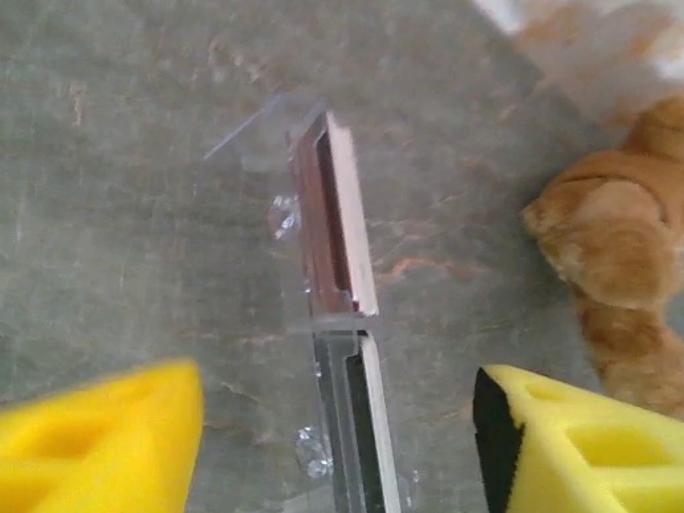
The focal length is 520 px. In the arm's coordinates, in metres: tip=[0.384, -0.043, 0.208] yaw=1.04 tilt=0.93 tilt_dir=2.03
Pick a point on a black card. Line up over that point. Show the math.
Black card: at (363, 444)
Spot straight below the gripper: (100, 370)
Error right in the image ≈ 0.089 m
Error up in the image ≈ -0.030 m
Image right, in the arm's axes = (cos(yaw), sin(yaw)) = (cos(1.04), sin(1.04)) = (0.506, 0.862)
Image up, in the arm's axes = (-sin(yaw), cos(yaw)) = (-0.862, 0.506)
Move = error right * image right + error up * image up = 0.089 * (0.506, 0.862) + (-0.030) * (-0.862, 0.506) = (0.071, 0.062) m
New position = tip + move = (0.384, -0.043) + (0.071, 0.062) = (0.455, 0.019) m
Length of the move = sqrt(0.071^2 + 0.062^2) = 0.094 m
Lined up before moving (within 0.02 m)? 0.094 >= 0.02, so no
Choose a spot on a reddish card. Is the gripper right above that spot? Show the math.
Reddish card: at (333, 215)
Spot straight below the gripper: (100, 370)
Error right in the image ≈ 0.071 m
Error up in the image ≈ 0.066 m
Image right, in the arm's axes = (cos(yaw), sin(yaw)) = (cos(1.04), sin(1.04)) = (0.506, 0.862)
Image up, in the arm's axes = (-sin(yaw), cos(yaw)) = (-0.862, 0.506)
Move = error right * image right + error up * image up = 0.071 * (0.506, 0.862) + 0.066 * (-0.862, 0.506) = (-0.021, 0.095) m
New position = tip + move = (0.384, -0.043) + (-0.021, 0.095) = (0.363, 0.052) m
Length of the move = sqrt((-0.021)^2 + 0.095^2) = 0.097 m
Lined up (within 0.02 m)? 0.097 >= 0.02, so no
